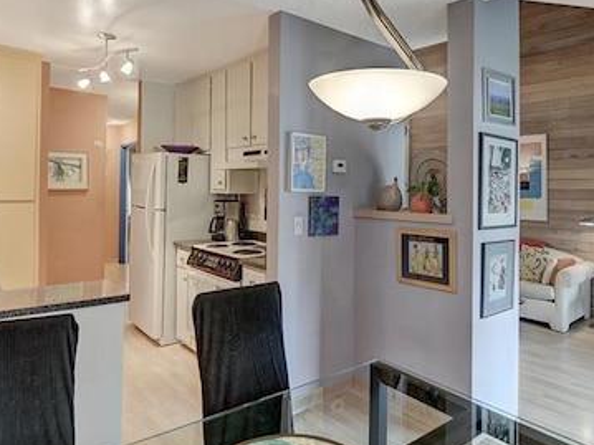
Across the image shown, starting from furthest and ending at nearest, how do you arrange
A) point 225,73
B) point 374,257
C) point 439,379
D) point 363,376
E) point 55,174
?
point 55,174 > point 225,73 > point 374,257 > point 439,379 > point 363,376

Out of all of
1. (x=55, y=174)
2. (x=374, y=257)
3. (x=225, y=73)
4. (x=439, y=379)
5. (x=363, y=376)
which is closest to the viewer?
(x=363, y=376)

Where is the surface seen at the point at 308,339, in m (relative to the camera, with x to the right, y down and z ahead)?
(0.09, 0.77, 3.08)

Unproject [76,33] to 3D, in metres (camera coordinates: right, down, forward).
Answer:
(-1.55, -1.34, 3.40)

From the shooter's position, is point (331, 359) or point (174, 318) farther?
point (174, 318)

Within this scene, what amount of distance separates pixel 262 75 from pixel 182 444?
2.81m

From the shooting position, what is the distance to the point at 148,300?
447 centimetres

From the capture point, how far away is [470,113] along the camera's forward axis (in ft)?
7.99

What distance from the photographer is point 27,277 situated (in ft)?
12.9

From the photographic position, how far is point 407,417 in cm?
252

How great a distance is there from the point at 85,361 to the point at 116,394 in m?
0.22

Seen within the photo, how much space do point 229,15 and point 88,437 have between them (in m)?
2.49

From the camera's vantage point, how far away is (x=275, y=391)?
195 centimetres

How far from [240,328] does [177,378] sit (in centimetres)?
193

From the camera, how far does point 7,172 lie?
12.4 feet

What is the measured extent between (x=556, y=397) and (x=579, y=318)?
2245mm

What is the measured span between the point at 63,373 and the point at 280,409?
31.2 inches

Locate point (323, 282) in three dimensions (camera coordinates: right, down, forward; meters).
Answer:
(0.19, 0.40, 3.13)

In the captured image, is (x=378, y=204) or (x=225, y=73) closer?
(x=378, y=204)

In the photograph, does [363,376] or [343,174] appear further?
[343,174]

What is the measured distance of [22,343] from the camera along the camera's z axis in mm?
1422

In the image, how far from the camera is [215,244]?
4130 millimetres

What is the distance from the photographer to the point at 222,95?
4.25 metres
